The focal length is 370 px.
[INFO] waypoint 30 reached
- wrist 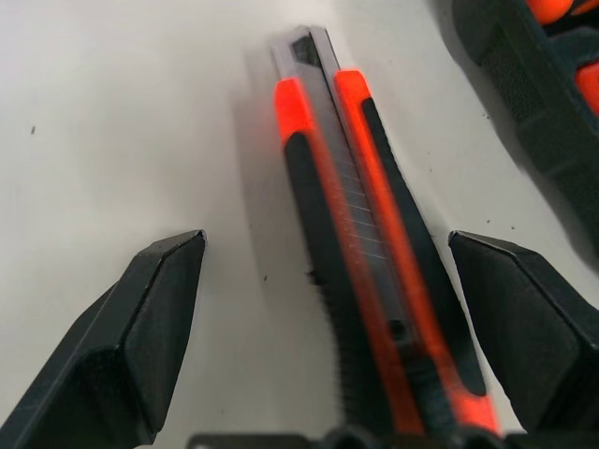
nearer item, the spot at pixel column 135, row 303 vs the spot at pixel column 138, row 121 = the spot at pixel column 135, row 303
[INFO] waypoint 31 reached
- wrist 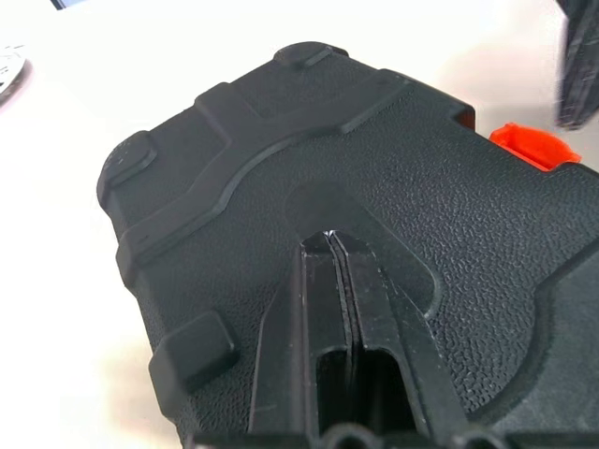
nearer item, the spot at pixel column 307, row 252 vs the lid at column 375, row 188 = the spot at pixel column 307, row 252
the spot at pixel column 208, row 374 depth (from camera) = 9 cm
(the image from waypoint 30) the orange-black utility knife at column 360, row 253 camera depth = 9 cm
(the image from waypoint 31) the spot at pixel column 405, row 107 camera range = 14 cm
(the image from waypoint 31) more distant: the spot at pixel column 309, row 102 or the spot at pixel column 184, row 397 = the spot at pixel column 309, row 102
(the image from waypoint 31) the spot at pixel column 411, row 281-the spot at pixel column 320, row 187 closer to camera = the spot at pixel column 411, row 281
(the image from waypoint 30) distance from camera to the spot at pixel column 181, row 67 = 11 cm
